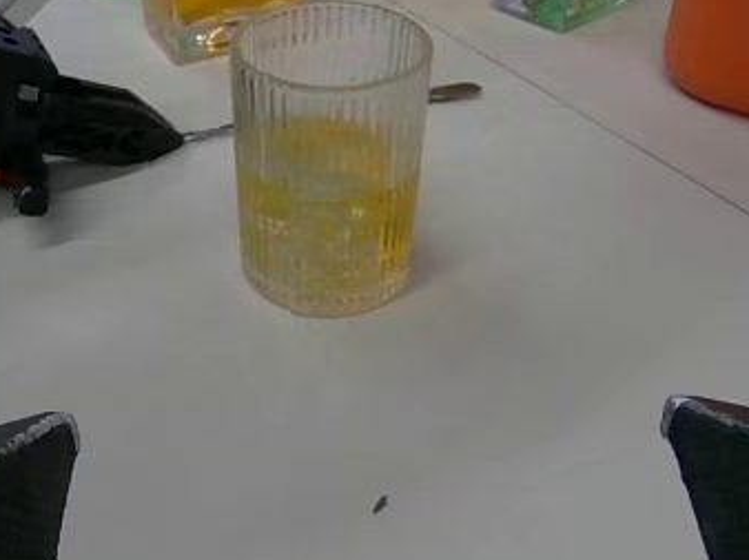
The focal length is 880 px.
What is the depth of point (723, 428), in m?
0.092
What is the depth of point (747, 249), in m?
0.367
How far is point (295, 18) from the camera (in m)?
0.318
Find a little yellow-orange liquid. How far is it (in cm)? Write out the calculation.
Position in the image: (326, 193)
Edges: (240, 216), (413, 216)
Size in the image = 413 - 240 = 173 px
Physical size ≈ 6.4 cm
Depth = focal length × physical size / size in the image = 880 × 6.4 / 173 = 32.6 cm
